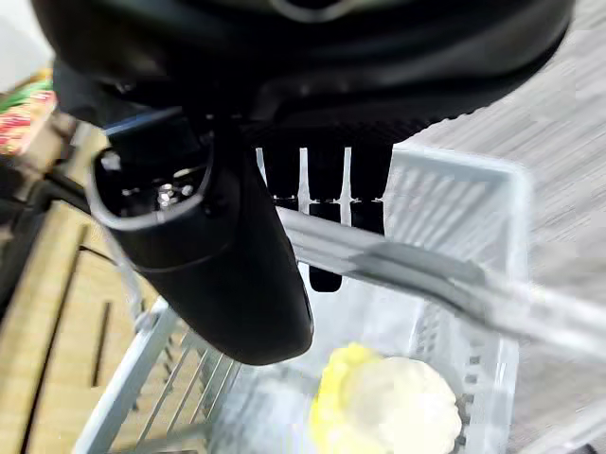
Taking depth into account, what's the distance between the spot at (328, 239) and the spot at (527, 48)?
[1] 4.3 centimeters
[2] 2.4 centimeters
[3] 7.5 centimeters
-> 3
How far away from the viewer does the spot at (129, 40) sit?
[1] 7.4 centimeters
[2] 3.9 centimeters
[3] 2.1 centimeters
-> 2
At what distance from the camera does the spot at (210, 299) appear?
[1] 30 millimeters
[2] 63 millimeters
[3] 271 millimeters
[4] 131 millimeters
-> 2
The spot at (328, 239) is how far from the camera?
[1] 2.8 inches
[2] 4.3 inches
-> 2
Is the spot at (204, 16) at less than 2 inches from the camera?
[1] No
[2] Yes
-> 2
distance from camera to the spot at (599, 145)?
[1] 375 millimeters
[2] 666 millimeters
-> 2
